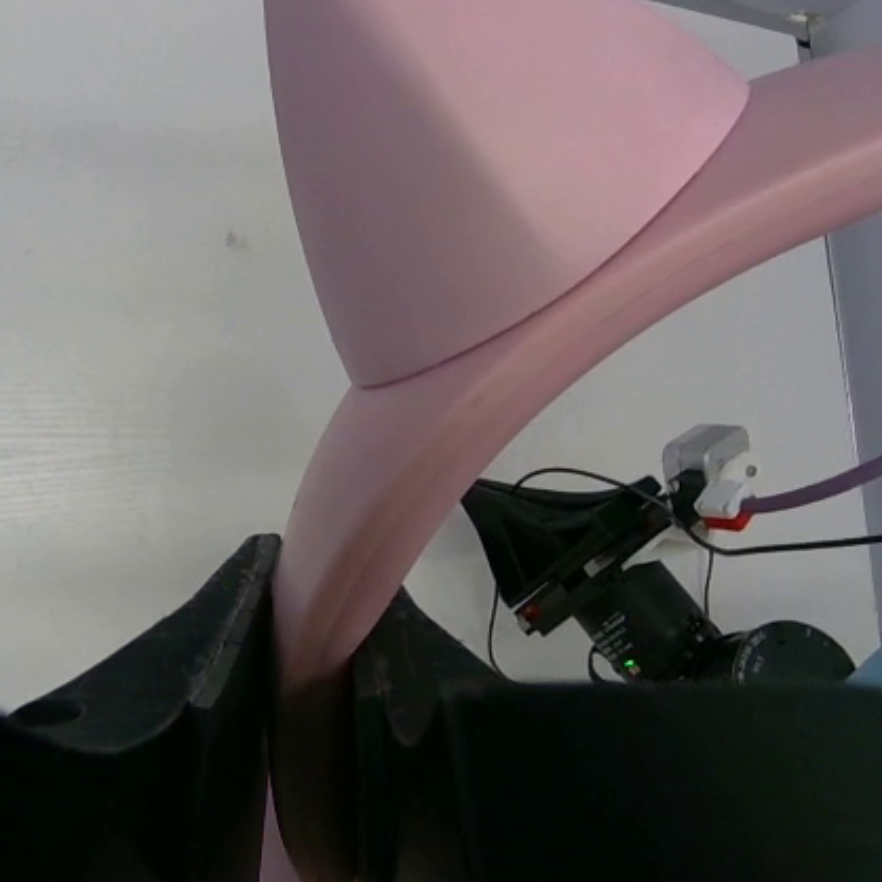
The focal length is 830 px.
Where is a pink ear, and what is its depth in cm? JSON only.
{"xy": [492, 114], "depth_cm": 8.2}
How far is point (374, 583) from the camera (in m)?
0.097
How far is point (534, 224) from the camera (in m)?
0.081
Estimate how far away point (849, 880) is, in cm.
2.9
